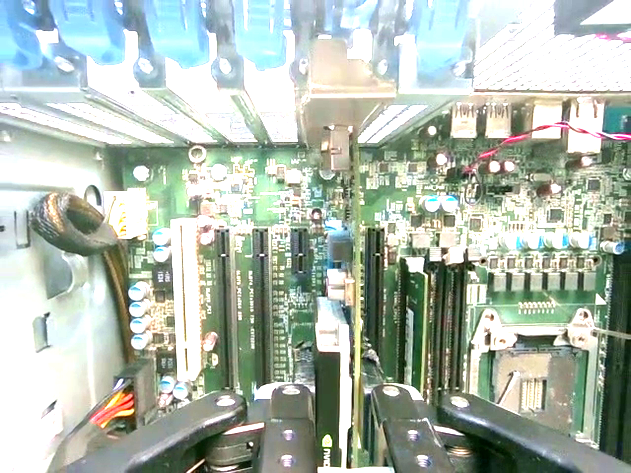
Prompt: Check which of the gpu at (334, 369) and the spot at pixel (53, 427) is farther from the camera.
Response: the spot at pixel (53, 427)

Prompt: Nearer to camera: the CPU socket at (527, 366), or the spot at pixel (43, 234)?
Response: the spot at pixel (43, 234)

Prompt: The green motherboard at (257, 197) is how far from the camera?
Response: 212 millimetres

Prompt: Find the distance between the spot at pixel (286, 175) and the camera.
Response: 212 millimetres

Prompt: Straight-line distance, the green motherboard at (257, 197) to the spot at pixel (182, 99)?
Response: 98 millimetres

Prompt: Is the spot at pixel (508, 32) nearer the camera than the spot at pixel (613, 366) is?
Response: yep

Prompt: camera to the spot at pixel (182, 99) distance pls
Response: 116 millimetres

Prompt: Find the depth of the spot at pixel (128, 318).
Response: 214 millimetres

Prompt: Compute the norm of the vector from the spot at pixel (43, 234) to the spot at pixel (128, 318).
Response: 81 millimetres

